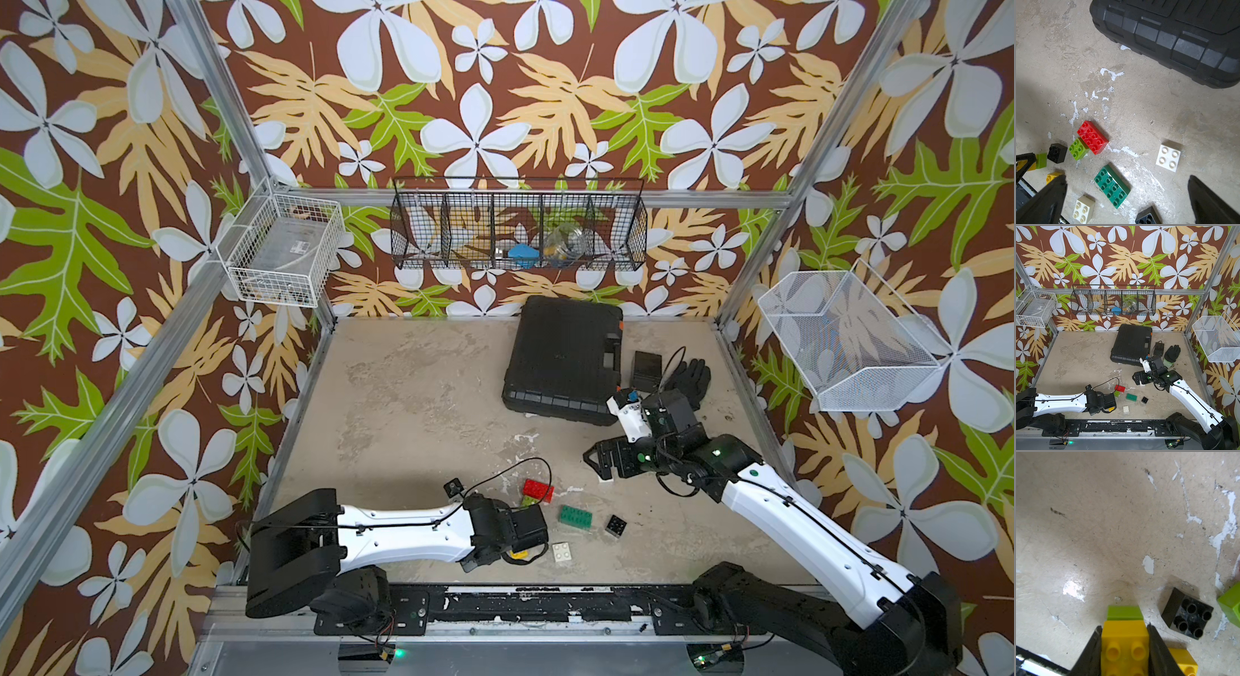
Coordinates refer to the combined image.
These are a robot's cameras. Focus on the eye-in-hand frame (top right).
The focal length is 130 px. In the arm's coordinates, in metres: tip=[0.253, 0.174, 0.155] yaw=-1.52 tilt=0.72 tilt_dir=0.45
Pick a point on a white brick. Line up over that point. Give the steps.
White brick: pixel (1168, 158)
Where the gripper would land: (1150, 156)
Error right in the picture ≈ 0.031 m
Error up in the picture ≈ 0.001 m
Picture right, in the arm's axes = (cos(yaw), sin(yaw)) = (cos(-1.52), sin(-1.52)) = (0.051, -0.999)
Picture up, in the arm's axes = (-sin(yaw), cos(yaw)) = (0.999, 0.051)
Move = error right * picture right + error up * picture up = 0.031 * (0.051, -0.999) + 0.001 * (0.999, 0.051) = (0.003, -0.031) m
New position = tip + move = (0.253, 0.174) + (0.003, -0.031) = (0.256, 0.143) m
Distance to move = sqrt(0.003^2 + (-0.031)^2) = 0.031 m
Already lined up (within 0.02 m)? 0.031 >= 0.02, so no
